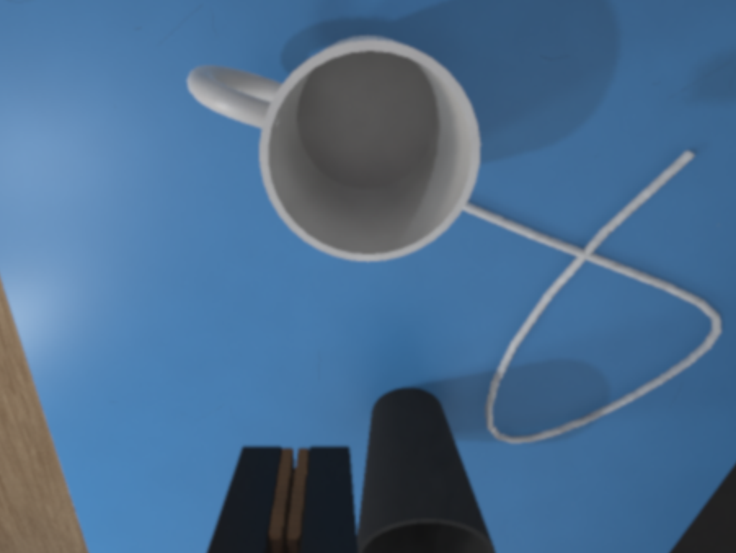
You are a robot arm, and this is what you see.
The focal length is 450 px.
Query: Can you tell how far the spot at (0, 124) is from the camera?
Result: Around 233mm.
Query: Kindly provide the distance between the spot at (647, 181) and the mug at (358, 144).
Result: Around 159mm.
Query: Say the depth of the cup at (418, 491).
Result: Around 240mm.
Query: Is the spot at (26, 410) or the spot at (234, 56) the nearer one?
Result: The spot at (234, 56).
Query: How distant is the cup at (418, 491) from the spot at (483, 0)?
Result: Around 244mm.
